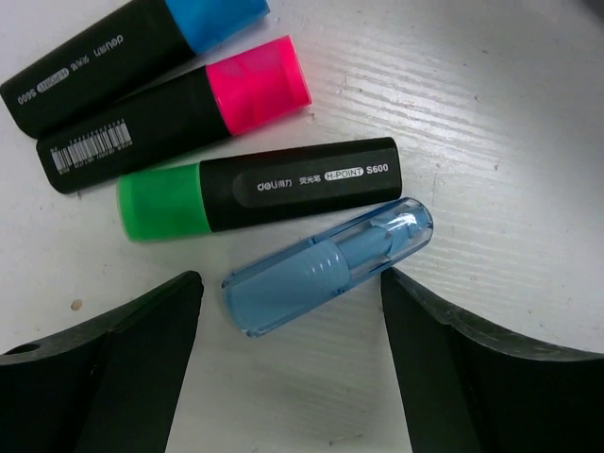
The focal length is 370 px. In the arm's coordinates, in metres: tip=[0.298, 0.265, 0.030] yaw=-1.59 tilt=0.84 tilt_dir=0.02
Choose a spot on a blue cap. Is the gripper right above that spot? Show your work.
Blue cap: at (288, 283)
Where the gripper would land: (290, 277)
Error right in the image ≈ 0.000 m
Error up in the image ≈ -0.001 m
Image right, in the arm's axes = (cos(yaw), sin(yaw)) = (cos(-1.59), sin(-1.59)) = (-0.019, -1.000)
Image up, in the arm's axes = (-sin(yaw), cos(yaw)) = (1.000, -0.019)
Move = error right · image right + error up · image up = 0.000 · (-0.019, -1.000) + (-0.001) · (1.000, -0.019) = (-0.001, 0.000) m
Target = tip + move = (0.298, 0.265) + (-0.001, 0.000) = (0.297, 0.265) m
Distance to move = √((-0.001)² + 0.000²) = 0.001 m
Lined up (within 0.02 m)? 0.001 < 0.02, so yes
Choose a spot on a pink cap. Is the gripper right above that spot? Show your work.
Pink cap: at (259, 85)
Where the gripper would land: (290, 277)
Error right in the image ≈ -0.009 m
Error up in the image ≈ 0.070 m
Image right, in the arm's axes = (cos(yaw), sin(yaw)) = (cos(-1.59), sin(-1.59)) = (-0.019, -1.000)
Image up, in the arm's axes = (-sin(yaw), cos(yaw)) = (1.000, -0.019)
Move = error right · image right + error up · image up = -0.009 · (-0.019, -1.000) + 0.070 · (1.000, -0.019) = (0.070, 0.008) m
Target = tip + move = (0.298, 0.265) + (0.070, 0.008) = (0.368, 0.273) m
Distance to move = √(0.070² + 0.008²) = 0.070 m
Lined up (within 0.02 m)? 0.070 ≥ 0.02, so no
